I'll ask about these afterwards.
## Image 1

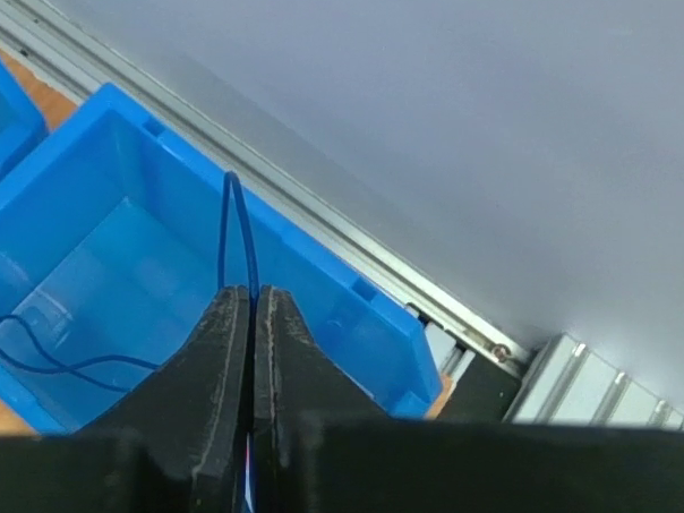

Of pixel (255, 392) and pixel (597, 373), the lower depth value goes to pixel (255, 392).
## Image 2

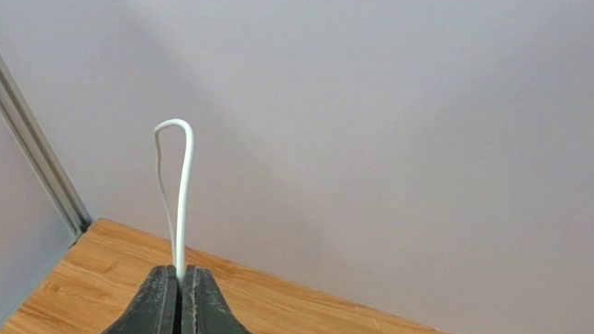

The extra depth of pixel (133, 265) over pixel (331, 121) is 0.294 m.
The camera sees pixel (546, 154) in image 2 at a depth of 0.506 m.
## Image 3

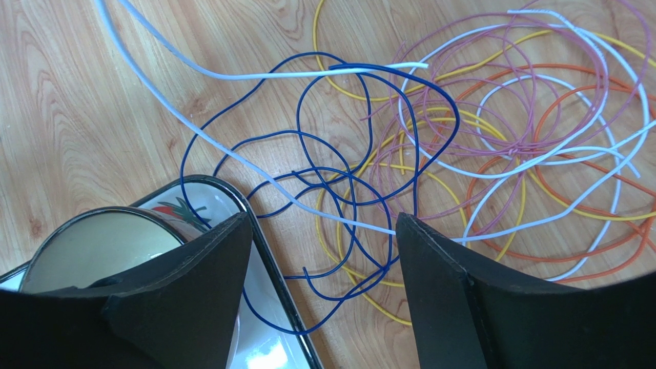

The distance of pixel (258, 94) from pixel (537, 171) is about 0.191 m.
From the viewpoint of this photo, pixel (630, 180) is 0.189 m away.
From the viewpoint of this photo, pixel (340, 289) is 0.220 m away.
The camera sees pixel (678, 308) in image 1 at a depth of 0.398 m.
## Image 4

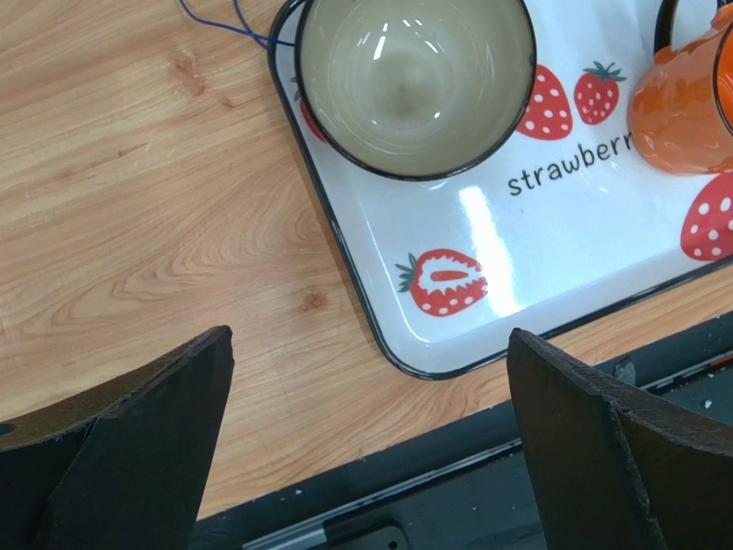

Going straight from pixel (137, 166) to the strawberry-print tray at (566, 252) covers 0.295 m.
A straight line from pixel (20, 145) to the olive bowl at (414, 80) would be 0.256 m long.
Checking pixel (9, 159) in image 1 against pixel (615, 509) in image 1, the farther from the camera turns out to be pixel (9, 159) in image 1.
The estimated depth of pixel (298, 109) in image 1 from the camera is 0.453 m.
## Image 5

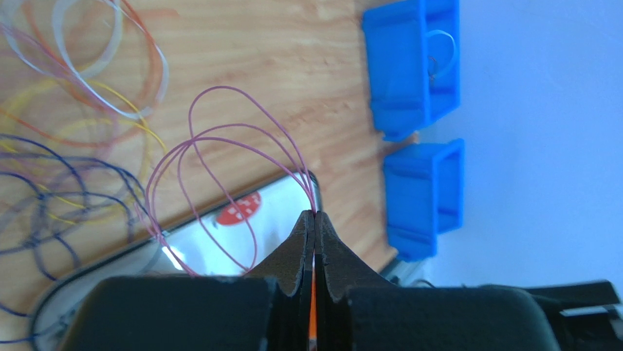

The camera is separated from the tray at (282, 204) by 0.454 m.
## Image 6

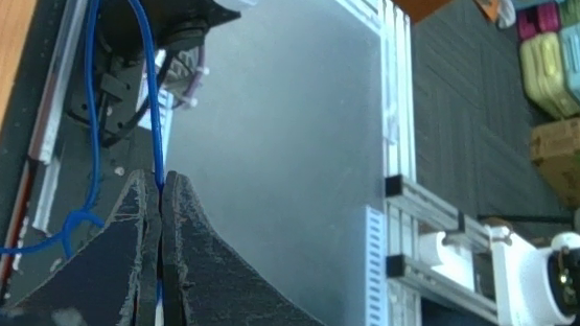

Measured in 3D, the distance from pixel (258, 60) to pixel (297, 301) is 0.275 m.
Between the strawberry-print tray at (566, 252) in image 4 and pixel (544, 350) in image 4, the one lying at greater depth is the strawberry-print tray at (566, 252) in image 4.
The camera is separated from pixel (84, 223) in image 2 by 0.980 m.
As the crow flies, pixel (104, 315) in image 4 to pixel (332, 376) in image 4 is 0.158 m.
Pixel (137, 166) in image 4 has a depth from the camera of 0.325 m.
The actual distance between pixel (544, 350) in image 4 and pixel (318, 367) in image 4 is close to 0.238 m.
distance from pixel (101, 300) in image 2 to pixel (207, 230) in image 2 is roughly 0.196 m
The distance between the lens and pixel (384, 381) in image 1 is 0.421 m.
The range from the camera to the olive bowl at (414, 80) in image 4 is 0.318 m.
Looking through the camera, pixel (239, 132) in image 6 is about 0.741 m away.
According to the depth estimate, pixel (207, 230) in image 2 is 0.830 m from the camera.
